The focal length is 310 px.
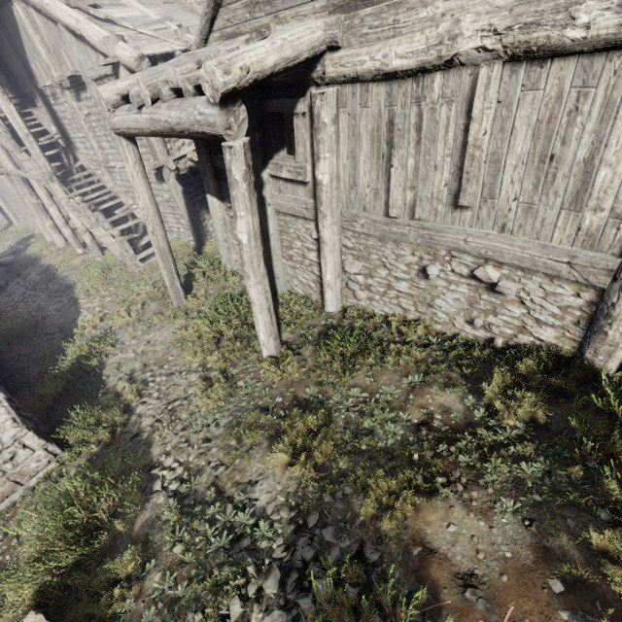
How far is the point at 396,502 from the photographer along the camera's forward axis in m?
3.58

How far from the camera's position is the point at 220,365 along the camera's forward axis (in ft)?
23.0

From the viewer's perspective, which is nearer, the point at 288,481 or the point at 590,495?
the point at 590,495

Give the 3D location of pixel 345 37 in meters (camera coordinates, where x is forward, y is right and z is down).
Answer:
(4.82, 0.53, -4.24)

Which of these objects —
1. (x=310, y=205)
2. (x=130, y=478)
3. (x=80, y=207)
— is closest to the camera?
(x=130, y=478)

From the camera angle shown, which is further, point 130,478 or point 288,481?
point 130,478

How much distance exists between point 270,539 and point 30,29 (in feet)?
57.4

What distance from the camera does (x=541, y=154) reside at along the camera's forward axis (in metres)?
3.76

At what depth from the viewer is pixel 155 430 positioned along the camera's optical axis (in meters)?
6.29

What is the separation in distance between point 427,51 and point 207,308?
751 centimetres

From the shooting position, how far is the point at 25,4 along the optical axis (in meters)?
10.5

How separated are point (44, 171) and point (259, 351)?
41.0 feet

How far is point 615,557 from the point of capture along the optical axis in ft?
8.87

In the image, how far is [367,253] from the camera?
21.2 ft

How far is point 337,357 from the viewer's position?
616 cm

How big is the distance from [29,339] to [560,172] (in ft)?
49.2

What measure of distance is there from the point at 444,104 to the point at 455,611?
571cm

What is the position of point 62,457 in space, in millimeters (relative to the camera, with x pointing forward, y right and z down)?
(6090, -4862, 2864)

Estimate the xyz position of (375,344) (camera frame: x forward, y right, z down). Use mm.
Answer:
(6039, 1255, 651)

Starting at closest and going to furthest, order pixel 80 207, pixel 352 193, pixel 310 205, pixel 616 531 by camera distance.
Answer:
pixel 616 531 → pixel 352 193 → pixel 310 205 → pixel 80 207

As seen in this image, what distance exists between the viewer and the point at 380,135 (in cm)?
513

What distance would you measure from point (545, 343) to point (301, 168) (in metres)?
5.44

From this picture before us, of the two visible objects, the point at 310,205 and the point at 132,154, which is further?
the point at 132,154
